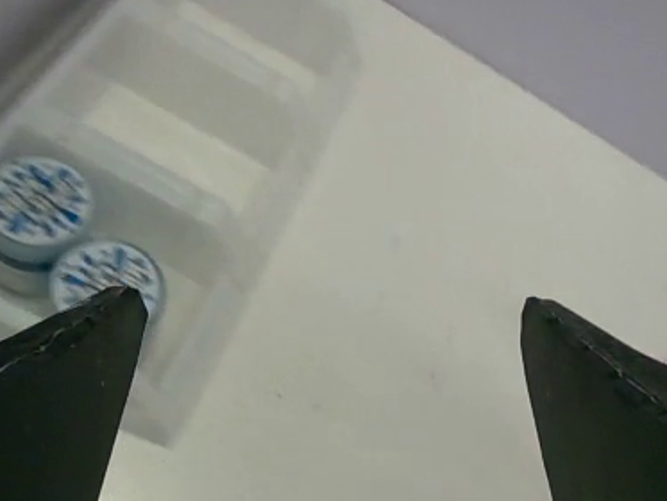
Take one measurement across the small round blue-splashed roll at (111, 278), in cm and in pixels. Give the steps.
True span ≈ 6.2 cm
Endpoints: (52, 271), (164, 285)
Span in pixels = √((164 - 52)² + (285 - 271)²) = 113 px
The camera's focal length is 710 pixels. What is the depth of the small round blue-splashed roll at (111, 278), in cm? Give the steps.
Depth = focal length × true span / span in pixels = 710 × 6.2 / 113 = 39.0 cm
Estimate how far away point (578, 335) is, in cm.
11.4
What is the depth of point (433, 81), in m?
0.698
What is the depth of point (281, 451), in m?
0.468
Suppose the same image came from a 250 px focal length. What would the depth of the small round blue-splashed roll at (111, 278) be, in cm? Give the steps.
Depth = focal length × true span / span in pixels = 250 × 6.2 / 113 = 13.7 cm
